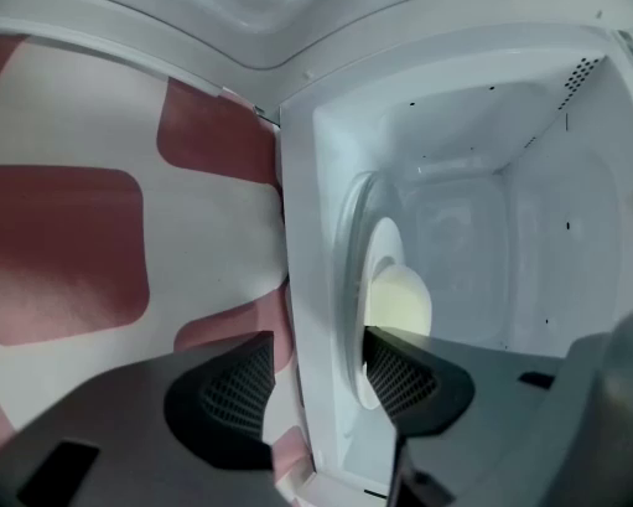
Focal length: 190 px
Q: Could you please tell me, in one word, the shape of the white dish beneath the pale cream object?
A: Round
Q: Estimate depth: the point at <318, 268>. I need it in cm.
A: Seen from the camera, the point at <318, 268> lies at a depth of 10.4 cm.
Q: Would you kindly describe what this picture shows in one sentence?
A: A gripper reaches into an open white microwave holding a white plate with a pale cream rounded object on it, beside a surface patterned in red and white.
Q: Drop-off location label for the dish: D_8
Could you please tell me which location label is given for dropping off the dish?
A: The drop-off location label for the dish is D_8.
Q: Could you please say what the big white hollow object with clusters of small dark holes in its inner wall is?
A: An open microwave
